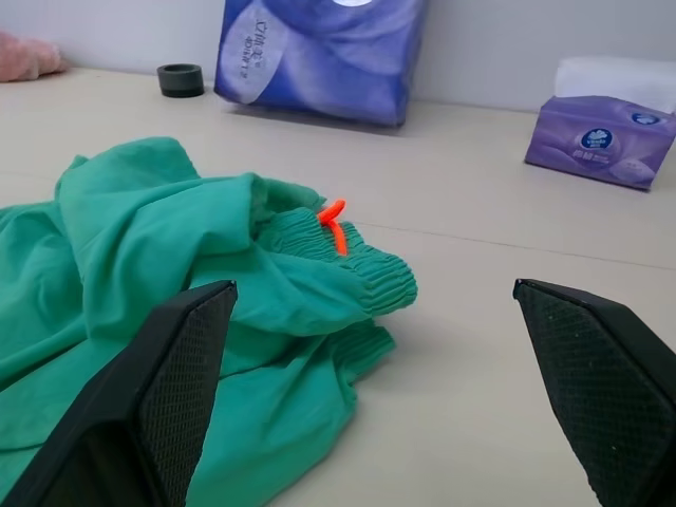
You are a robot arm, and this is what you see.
What's the distance to pixel x=632, y=402 from the camera position?
0.064 m
I need to know: is pixel x=345, y=413 nearer the camera than pixel x=621, y=136 is?
yes
Which sits further from the lens, pixel x=577, y=427 or pixel x=78, y=350?
pixel x=78, y=350
In this picture, how far from the camera is pixel x=222, y=220?
0.184 m
Estimate the distance between the camera and pixel x=229, y=218.
0.186 m
